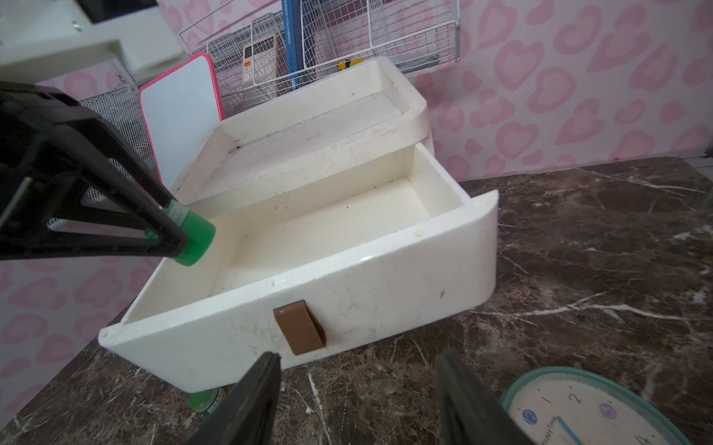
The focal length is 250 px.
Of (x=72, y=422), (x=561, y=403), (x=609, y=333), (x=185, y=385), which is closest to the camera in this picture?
(x=185, y=385)

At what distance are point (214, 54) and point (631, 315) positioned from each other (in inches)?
31.60

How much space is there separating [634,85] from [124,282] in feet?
3.759

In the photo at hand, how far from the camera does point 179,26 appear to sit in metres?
0.566

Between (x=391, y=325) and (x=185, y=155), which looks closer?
(x=391, y=325)

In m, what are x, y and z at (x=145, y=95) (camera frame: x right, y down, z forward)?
(-0.423, -0.243, 0.506)

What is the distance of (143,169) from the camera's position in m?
0.163

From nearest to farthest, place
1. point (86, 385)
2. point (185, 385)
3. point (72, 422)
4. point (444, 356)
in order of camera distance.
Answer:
1. point (444, 356)
2. point (185, 385)
3. point (72, 422)
4. point (86, 385)

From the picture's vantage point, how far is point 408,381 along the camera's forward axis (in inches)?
11.58

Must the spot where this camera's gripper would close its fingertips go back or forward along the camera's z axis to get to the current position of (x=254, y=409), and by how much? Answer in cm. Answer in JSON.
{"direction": "back", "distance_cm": 2.2}

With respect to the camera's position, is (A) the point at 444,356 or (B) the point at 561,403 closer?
(A) the point at 444,356

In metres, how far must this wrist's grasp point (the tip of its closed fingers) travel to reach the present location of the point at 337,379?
0.266

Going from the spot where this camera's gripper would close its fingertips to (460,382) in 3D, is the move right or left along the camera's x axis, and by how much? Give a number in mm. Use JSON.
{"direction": "right", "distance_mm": 32}

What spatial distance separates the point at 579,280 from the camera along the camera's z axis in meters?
0.316

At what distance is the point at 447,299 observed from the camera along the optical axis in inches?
6.52

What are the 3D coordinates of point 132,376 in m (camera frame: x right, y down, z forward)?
(-0.390, 0.252, 0.438)

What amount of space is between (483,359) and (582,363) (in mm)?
91

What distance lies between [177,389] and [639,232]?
0.703 metres

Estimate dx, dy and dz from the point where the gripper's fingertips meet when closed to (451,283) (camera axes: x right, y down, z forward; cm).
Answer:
(6.1, -1.5, 6.2)

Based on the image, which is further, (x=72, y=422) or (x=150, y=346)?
(x=72, y=422)

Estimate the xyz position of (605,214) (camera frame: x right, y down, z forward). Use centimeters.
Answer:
(37.8, -1.3, 37.4)

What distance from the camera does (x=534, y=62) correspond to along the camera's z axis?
0.430m

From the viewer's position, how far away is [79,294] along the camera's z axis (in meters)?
0.578

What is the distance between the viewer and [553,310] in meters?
0.300

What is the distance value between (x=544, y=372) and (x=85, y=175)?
361mm

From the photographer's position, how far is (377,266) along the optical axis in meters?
0.140

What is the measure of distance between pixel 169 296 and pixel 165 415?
29.0 cm
